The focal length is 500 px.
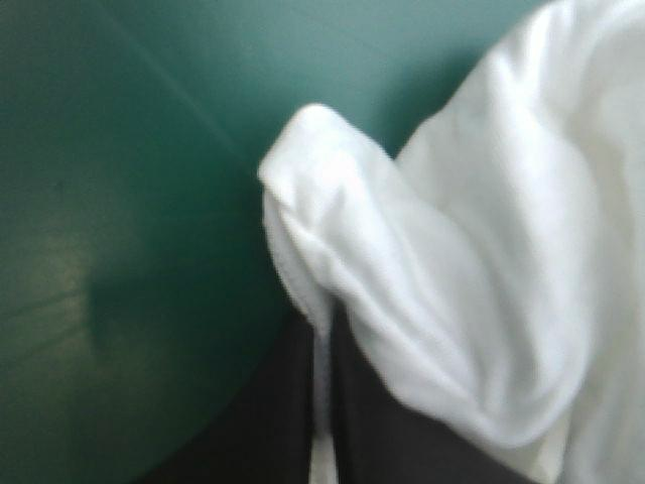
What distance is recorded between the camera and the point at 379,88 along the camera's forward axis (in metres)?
0.107

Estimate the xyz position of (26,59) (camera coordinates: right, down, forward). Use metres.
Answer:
(-0.059, -0.032, 0.102)

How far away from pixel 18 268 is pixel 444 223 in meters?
0.092

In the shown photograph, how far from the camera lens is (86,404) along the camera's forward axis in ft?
0.384

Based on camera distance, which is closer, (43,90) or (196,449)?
(196,449)

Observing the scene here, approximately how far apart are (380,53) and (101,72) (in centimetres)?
5.8

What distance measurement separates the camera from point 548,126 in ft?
0.338

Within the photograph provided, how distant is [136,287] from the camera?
11.2cm

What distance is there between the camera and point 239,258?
4.44 inches

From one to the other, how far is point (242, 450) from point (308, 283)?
41 mm

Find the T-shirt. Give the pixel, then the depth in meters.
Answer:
(403,272), 0.097 meters

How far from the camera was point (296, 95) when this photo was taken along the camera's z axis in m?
0.107

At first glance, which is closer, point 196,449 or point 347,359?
point 196,449

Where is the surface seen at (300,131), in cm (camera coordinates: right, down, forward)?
(-0.4, -1.7, 10.1)

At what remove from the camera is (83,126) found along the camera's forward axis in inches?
4.13

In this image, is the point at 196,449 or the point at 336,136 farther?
the point at 336,136

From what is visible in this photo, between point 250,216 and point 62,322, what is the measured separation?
0.159 feet

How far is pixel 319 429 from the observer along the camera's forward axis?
10.5cm
